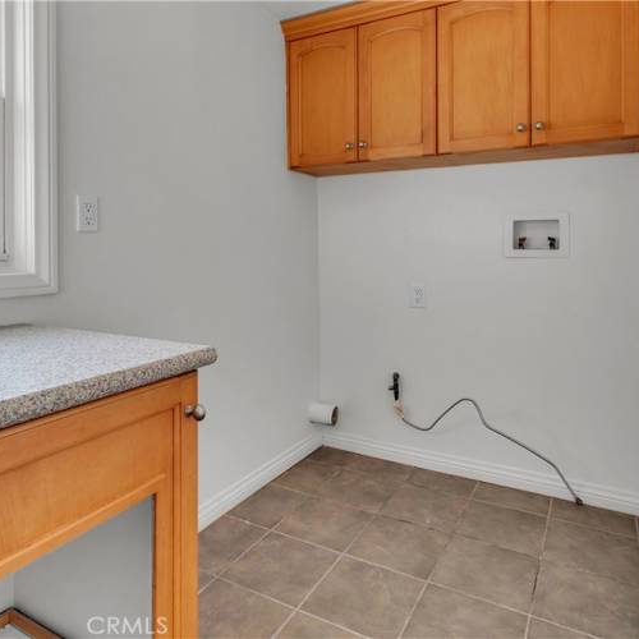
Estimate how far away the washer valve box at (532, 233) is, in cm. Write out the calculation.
Opposite edges: (503, 242), (569, 241)
Actual size ≈ 29.1 cm
Size in pixels = √((569 - 503)² + (242 - 241)²) = 66 px
Focal length ≈ 510 px
Depth = focal length · actual size / size in pixels = 510 · 29.1 / 66 = 224.9 cm
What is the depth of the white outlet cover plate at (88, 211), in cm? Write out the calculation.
Opposite edges: (87, 195), (87, 232)
Actual size ≈ 11.3 cm
Size in pixels = 232 - 195 = 37 px
Depth = focal length · actual size / size in pixels = 510 · 11.3 / 37 = 155.8 cm
